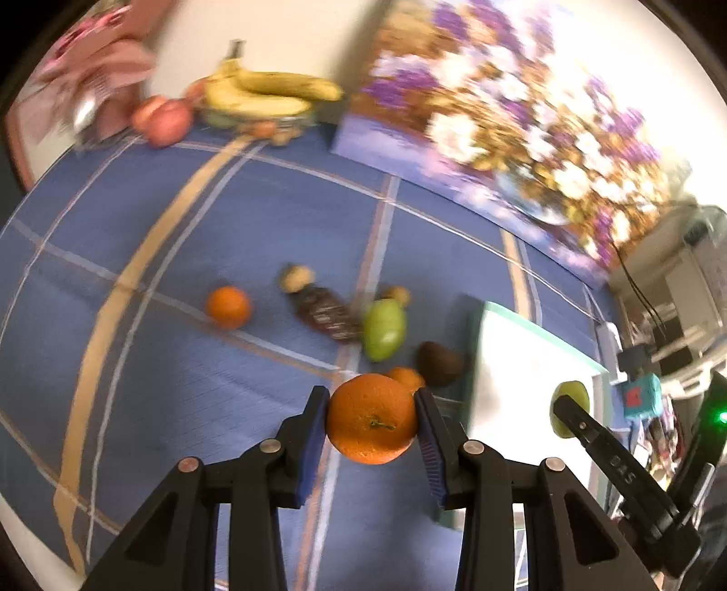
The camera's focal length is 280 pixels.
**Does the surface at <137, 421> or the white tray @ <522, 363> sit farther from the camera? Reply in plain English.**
The white tray @ <522, 363> lies farther out.

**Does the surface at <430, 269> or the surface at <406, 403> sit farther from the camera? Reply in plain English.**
The surface at <430, 269> lies farther out.

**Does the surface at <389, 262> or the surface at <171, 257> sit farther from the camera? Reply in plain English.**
The surface at <389, 262> lies farther out.

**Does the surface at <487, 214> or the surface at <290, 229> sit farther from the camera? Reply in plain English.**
The surface at <487, 214> lies farther out.

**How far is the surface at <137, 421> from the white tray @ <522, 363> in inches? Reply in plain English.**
It's about 15.2 inches.

